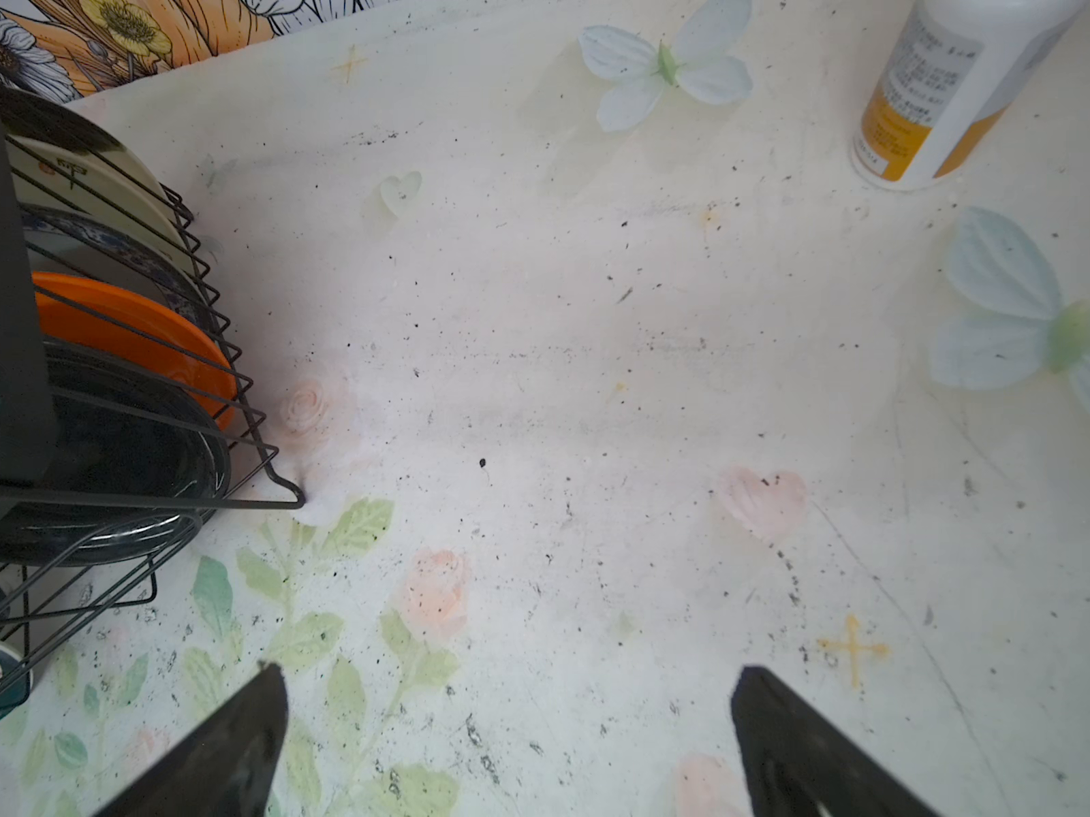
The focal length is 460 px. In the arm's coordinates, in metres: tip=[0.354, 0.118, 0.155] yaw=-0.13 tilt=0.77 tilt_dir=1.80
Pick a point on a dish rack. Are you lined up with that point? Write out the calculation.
Dish rack: at (22, 440)
Where the gripper would land if lowered vertically: (599, 609)
Offset right in the image ~ -0.166 m
Offset up in the image ~ 0.062 m
Image right, in the arm's axes = (cos(yaw), sin(yaw)) = (cos(-0.13), sin(-0.13)) = (0.992, -0.130)
Image up, in the arm's axes = (-sin(yaw), cos(yaw)) = (0.130, 0.992)
Move = offset right * image right + offset up * image up = -0.166 * (0.992, -0.130) + 0.062 * (0.130, 0.992) = (-0.157, 0.083) m
Goal = tip + move = (0.354, 0.118) + (-0.157, 0.083) = (0.197, 0.201) m
Length of the move = sqrt((-0.157)**2 + 0.083**2) = 0.178 m
Lined up (within 0.02 m)? 0.178 >= 0.02, so no
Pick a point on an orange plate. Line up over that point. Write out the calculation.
Orange plate: at (135, 310)
Where the gripper would land if lowered vertically: (599, 609)
Offset right in the image ~ -0.213 m
Offset up in the image ~ 0.140 m
Image right, in the arm's axes = (cos(yaw), sin(yaw)) = (cos(-0.13), sin(-0.13)) = (0.992, -0.130)
Image up, in the arm's axes = (-sin(yaw), cos(yaw)) = (0.130, 0.992)
Move = offset right * image right + offset up * image up = -0.213 * (0.992, -0.130) + 0.140 * (0.130, 0.992) = (-0.193, 0.167) m
Goal = tip + move = (0.354, 0.118) + (-0.193, 0.167) = (0.161, 0.285) m
Length of the move = sqrt((-0.193)**2 + 0.167**2) = 0.255 m
Already lined up (within 0.02 m)? 0.255 >= 0.02, so no
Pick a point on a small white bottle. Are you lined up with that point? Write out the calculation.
Small white bottle: at (971, 49)
Where the gripper would land if lowered vertically: (599, 609)
Offset right in the image ~ 0.151 m
Offset up in the image ~ 0.190 m
Image right, in the arm's axes = (cos(yaw), sin(yaw)) = (cos(-0.13), sin(-0.13)) = (0.992, -0.130)
Image up, in the arm's axes = (-sin(yaw), cos(yaw)) = (0.130, 0.992)
Move = offset right * image right + offset up * image up = 0.151 * (0.992, -0.130) + 0.190 * (0.130, 0.992) = (0.174, 0.169) m
Goal = tip + move = (0.354, 0.118) + (0.174, 0.169) = (0.528, 0.287) m
Length of the move = sqrt(0.174**2 + 0.169**2) = 0.243 m
Lined up (within 0.02 m)? 0.243 >= 0.02, so no
